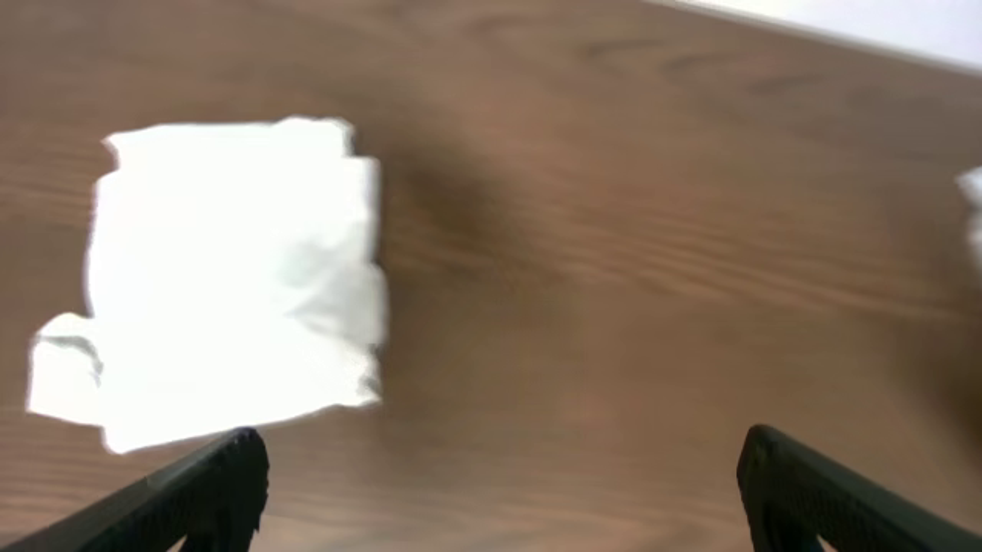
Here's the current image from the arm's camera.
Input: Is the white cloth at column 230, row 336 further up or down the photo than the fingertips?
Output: up
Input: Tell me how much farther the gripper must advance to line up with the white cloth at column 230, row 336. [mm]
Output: approximately 184 mm
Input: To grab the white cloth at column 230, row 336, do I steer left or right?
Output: left
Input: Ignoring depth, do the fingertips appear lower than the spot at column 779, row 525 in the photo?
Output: no
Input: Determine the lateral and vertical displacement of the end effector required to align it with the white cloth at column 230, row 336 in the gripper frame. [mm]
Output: left: 160 mm; down: 94 mm
